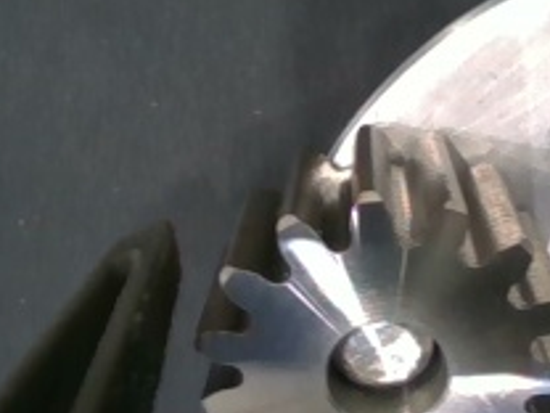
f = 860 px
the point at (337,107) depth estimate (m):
0.142
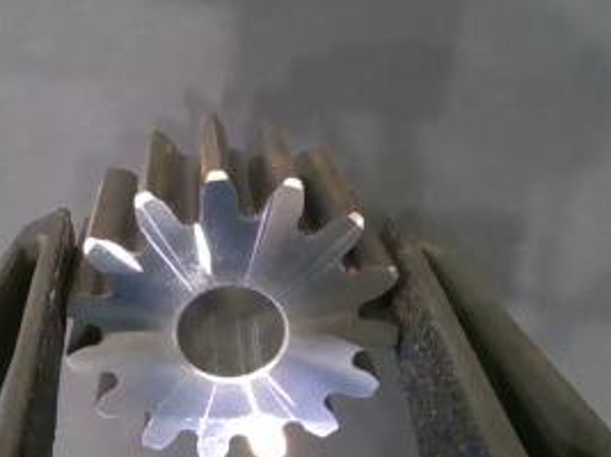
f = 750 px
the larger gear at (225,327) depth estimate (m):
0.110
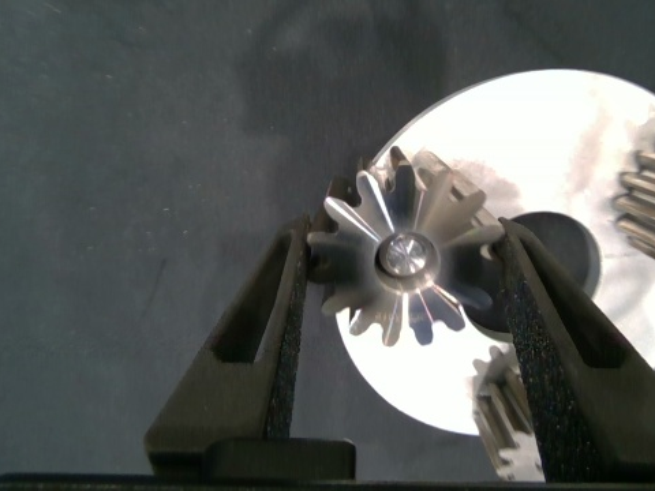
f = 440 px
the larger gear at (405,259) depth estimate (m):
0.112
